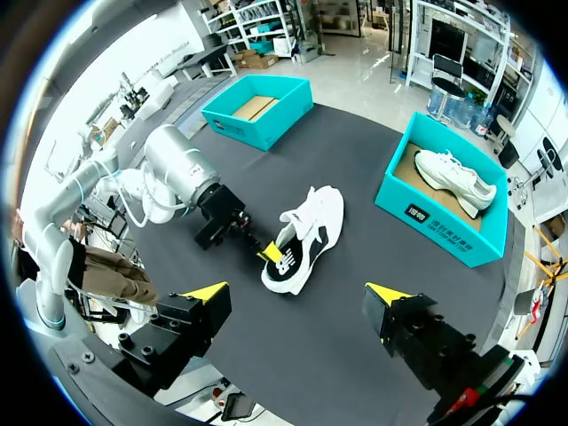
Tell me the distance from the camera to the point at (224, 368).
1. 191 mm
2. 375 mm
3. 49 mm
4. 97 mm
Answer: 2.
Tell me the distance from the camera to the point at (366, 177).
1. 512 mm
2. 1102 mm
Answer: 1.
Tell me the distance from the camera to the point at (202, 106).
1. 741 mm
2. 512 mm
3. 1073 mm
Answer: 3.
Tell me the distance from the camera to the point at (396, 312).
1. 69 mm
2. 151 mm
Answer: 1.
